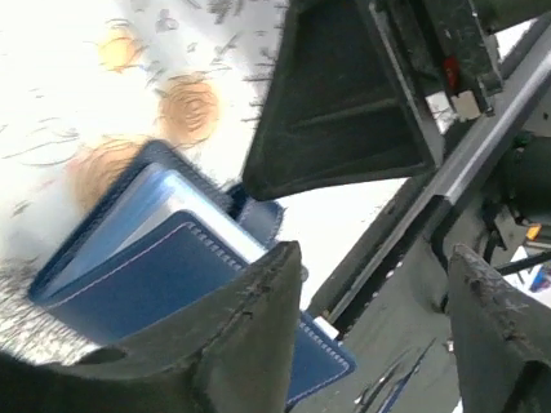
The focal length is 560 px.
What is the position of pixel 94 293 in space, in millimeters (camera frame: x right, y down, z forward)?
(-63, 31, 213)

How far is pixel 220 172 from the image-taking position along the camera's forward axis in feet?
0.859

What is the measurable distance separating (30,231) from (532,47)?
14.07 inches

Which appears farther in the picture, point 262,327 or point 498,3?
point 498,3

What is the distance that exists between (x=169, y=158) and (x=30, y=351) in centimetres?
8.9

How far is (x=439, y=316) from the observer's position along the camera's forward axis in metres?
0.354

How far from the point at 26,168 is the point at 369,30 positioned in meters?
0.139

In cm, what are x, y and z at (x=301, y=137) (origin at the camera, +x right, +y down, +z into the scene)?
(0.9, -2.4, 19.2)

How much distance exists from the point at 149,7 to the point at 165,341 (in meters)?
0.186

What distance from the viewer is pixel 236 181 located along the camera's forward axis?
267 millimetres

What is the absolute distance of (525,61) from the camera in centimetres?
39.0

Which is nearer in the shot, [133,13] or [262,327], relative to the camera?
[262,327]

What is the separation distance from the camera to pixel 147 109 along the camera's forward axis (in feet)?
0.792

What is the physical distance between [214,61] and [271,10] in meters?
0.041

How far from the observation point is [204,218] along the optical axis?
0.744ft

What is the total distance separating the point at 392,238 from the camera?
33.1cm

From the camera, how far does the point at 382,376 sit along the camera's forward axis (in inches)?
12.96

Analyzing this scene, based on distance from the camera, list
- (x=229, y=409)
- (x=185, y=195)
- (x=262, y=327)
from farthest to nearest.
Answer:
(x=185, y=195) → (x=262, y=327) → (x=229, y=409)

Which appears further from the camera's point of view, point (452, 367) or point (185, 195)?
point (452, 367)

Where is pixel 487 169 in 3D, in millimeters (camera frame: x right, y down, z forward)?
(145, -25, 363)

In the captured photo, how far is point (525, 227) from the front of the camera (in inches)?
15.10

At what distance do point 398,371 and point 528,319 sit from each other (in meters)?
0.265

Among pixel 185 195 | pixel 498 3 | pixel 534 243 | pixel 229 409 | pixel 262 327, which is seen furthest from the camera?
pixel 534 243
